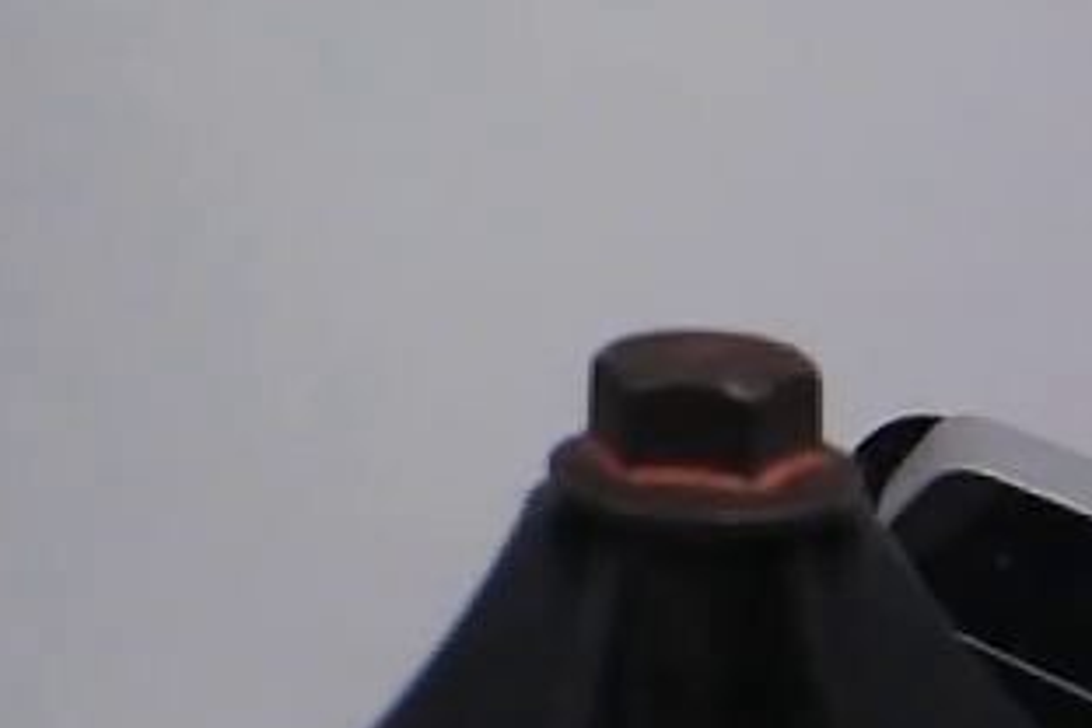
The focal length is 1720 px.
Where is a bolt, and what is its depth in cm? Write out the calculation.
Position in the image: (705, 407)
Opposite edges: (591, 391), (821, 412)
Size in the image = sqrt((821 - 591)^2 + (412 - 391)^2) = 231 px
Physical size ≈ 1.5 cm
Depth = focal length * physical size / size in the image = 1720 * 1.5 / 231 = 11.2 cm
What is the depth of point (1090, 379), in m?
0.650
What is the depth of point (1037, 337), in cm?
65.3
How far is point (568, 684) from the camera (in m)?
0.089
